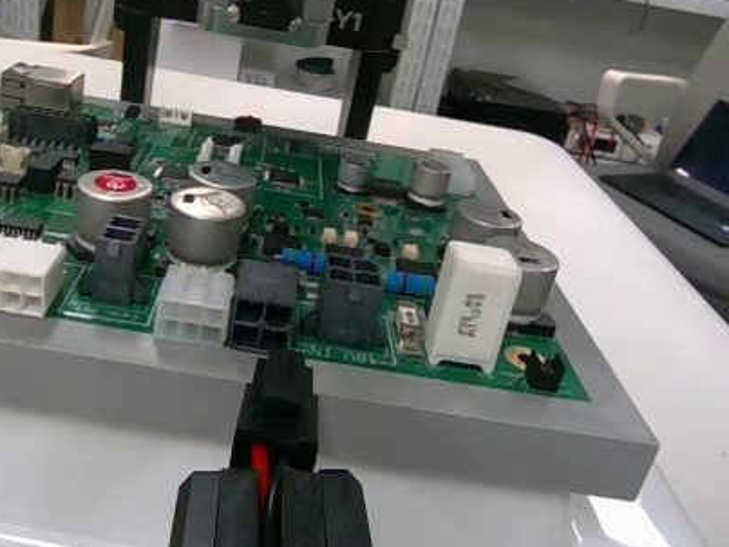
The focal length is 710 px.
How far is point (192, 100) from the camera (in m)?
0.799
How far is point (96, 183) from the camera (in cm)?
17.1
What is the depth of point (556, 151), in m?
0.866
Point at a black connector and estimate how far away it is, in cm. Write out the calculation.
Location: (281, 403)
Endpoints: (241, 408), (317, 410)
Size in pixels = sqrt((317 - 241)**2 + (410 - 408)**2) = 76 px
Real size ~ 1.3 cm
Depth = focal length * real size / size in pixels = 710 * 1.3 / 76 = 12.1 cm
